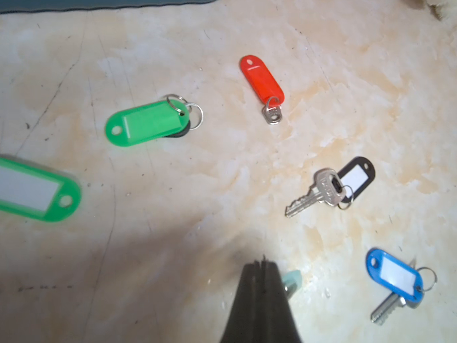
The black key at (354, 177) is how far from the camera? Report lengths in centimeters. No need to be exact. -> 19
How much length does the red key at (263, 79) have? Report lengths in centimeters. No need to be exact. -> 6
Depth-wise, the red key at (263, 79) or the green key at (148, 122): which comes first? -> green key
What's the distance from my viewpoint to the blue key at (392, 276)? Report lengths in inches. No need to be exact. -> 7
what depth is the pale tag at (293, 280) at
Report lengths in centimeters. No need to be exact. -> 15
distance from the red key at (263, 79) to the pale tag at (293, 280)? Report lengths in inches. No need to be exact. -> 5
